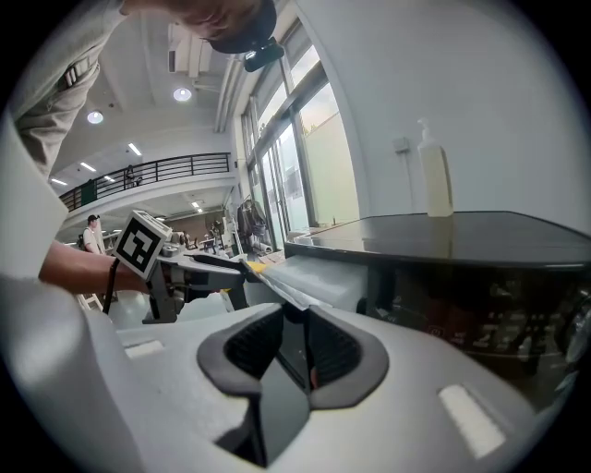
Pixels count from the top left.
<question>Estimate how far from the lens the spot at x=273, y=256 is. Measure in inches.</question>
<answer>approx. 61.5 in</answer>
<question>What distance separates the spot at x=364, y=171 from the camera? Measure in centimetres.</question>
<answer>approx. 86.1 cm</answer>
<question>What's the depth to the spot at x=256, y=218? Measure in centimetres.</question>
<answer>approx. 307.1 cm</answer>
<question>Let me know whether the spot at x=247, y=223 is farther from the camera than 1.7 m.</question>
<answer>yes</answer>
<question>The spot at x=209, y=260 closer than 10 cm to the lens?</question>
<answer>no</answer>
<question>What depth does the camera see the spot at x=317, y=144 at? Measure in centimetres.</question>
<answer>approx. 157.6 cm</answer>
